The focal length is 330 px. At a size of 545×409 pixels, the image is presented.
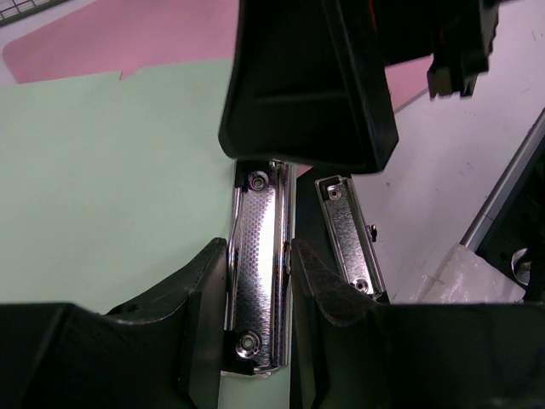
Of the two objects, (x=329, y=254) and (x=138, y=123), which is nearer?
(x=138, y=123)

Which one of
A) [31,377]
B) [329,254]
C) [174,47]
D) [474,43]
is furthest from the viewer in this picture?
[174,47]

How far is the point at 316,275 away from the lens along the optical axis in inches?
3.91

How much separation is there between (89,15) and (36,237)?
0.652 ft

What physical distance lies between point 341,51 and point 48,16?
0.970 ft

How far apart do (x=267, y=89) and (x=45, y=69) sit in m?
0.236

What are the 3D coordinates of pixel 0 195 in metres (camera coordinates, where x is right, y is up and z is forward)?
(-0.148, 0.007, 0.178)

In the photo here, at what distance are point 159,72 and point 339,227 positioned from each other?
16.0 cm

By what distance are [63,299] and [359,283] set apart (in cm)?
18.8

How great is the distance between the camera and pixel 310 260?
112 millimetres

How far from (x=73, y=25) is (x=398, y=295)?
0.332 metres

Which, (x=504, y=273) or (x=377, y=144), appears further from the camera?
(x=504, y=273)

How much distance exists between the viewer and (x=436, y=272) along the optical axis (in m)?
0.255

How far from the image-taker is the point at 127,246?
166mm

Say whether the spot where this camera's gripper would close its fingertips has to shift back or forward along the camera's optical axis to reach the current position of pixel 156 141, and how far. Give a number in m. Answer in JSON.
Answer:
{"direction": "forward", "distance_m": 0.029}

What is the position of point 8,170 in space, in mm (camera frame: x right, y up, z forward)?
(-146, 21, 181)

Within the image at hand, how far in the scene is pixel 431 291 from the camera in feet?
0.826

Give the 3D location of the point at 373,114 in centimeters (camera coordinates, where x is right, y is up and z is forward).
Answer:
(2.7, 2.6, 9.0)

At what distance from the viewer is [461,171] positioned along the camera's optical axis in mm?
274

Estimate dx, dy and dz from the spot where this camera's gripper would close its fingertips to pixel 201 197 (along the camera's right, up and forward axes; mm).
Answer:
(-31, 22, 16)

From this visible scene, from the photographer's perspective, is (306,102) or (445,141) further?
(445,141)

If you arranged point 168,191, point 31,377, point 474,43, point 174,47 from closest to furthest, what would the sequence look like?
point 31,377
point 474,43
point 168,191
point 174,47

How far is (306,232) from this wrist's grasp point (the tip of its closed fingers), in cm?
10.6

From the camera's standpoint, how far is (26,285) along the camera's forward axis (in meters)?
0.170

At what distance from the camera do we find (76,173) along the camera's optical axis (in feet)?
0.591

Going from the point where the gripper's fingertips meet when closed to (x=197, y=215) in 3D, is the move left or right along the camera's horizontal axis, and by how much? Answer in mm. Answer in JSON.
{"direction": "left", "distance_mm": 33}

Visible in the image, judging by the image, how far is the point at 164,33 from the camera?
0.271m
